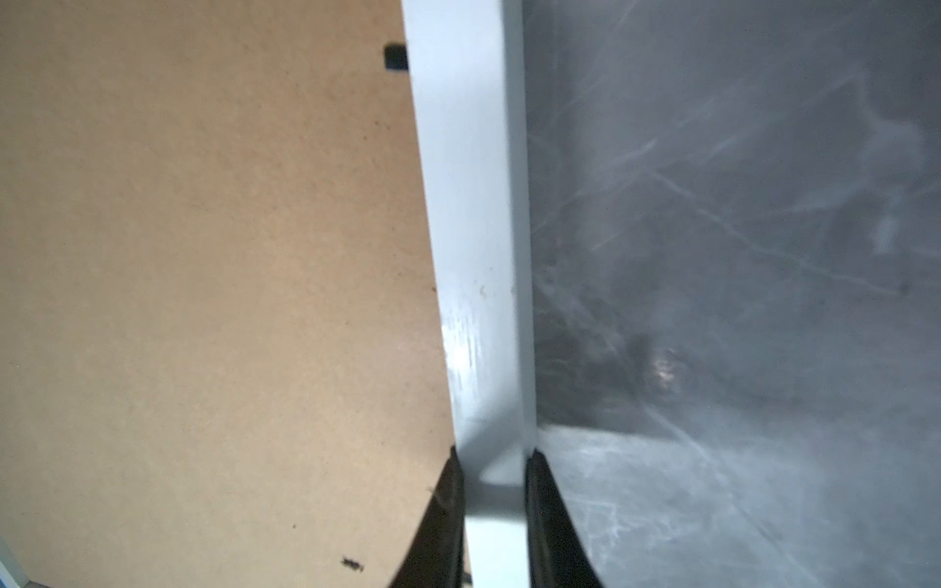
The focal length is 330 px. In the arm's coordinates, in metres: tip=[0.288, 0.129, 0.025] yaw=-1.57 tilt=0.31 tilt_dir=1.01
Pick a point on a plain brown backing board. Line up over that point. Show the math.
Plain brown backing board: pixel (227, 437)
Where the gripper would land: (501, 432)
Error right in the picture ≈ -0.117 m
Error up in the picture ≈ -0.022 m
Picture right, in the arm's axes = (cos(yaw), sin(yaw)) = (cos(-1.57), sin(-1.57)) = (0.001, -1.000)
Picture up, in the arm's axes = (-sin(yaw), cos(yaw)) = (1.000, 0.001)
Move = error right × picture right + error up × picture up = -0.117 × (0.001, -1.000) + (-0.022) × (1.000, 0.001) = (-0.022, 0.117) m
Goal = tip + move = (0.288, 0.129) + (-0.022, 0.117) = (0.266, 0.246) m
Distance to move = √((-0.022)² + 0.117²) = 0.119 m
Already lined up (within 0.02 m)? 0.119 ≥ 0.02, so no
